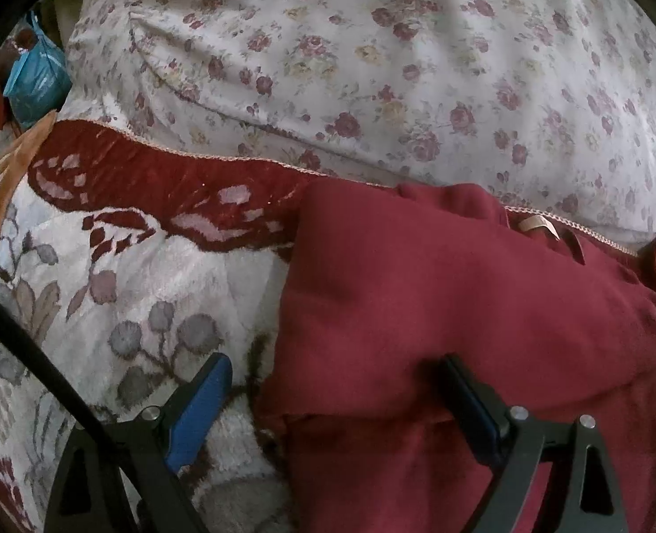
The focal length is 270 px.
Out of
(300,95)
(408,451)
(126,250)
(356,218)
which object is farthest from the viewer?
(300,95)

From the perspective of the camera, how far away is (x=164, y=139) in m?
0.27

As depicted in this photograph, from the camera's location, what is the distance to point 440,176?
24.0 cm

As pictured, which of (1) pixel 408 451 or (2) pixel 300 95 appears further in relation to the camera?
(2) pixel 300 95

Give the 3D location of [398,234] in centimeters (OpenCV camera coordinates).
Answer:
(3.5, -1.6, 13.1)

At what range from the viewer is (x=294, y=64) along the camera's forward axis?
0.21 m

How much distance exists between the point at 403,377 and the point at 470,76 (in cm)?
26.1

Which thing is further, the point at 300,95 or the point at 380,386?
the point at 300,95

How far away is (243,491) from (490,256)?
167mm

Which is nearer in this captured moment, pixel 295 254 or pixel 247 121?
pixel 295 254

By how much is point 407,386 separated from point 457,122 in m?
0.23

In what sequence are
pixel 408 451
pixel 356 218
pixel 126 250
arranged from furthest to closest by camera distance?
pixel 126 250
pixel 356 218
pixel 408 451

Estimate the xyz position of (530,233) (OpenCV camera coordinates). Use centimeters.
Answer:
(17.7, -3.1, 19.0)

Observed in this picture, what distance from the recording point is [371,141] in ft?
0.78

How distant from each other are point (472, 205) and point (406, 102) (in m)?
0.12

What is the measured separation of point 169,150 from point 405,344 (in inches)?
13.21

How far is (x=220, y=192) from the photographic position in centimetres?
21.2

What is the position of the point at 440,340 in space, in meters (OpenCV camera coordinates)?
(0.048, 0.031, 0.106)

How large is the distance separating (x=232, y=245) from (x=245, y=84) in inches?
7.19

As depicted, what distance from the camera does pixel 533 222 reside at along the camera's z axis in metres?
0.20

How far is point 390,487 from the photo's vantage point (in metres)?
0.07

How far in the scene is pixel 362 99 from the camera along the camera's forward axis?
0.718 feet

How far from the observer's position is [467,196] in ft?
0.60
